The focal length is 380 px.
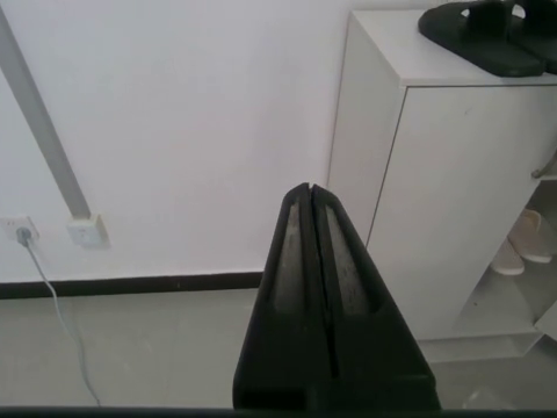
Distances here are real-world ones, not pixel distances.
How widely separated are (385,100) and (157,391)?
36.03 inches

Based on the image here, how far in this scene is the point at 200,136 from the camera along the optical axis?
2.715 feet

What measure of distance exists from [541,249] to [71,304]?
1.28 metres

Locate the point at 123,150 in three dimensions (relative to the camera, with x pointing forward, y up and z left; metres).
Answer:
(0.837, 0.129, 0.340)

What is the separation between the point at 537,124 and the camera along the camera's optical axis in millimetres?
511

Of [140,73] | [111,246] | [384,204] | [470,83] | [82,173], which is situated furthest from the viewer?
[111,246]

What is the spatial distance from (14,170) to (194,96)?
17.91 inches

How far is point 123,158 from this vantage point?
851 mm

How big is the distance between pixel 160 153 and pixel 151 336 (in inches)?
21.87

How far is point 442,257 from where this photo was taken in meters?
0.70

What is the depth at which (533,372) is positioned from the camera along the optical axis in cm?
105.8

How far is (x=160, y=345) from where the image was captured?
1073 mm

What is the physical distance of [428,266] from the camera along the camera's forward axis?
2.335 feet

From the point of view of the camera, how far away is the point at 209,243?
106.5 centimetres

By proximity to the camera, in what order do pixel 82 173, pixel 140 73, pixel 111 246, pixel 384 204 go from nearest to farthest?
pixel 384 204
pixel 140 73
pixel 82 173
pixel 111 246

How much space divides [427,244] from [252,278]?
24.91 inches

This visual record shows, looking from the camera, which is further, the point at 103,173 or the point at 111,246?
the point at 111,246

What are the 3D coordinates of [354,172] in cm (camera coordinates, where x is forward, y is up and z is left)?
(68.4, 6.5, -13.6)

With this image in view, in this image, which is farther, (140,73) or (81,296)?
(81,296)

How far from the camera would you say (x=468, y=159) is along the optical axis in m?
0.54

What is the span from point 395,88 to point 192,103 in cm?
44.7

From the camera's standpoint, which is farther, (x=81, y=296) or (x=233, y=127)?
(x=81, y=296)

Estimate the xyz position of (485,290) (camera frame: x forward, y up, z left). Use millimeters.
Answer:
(1052, -229, -578)
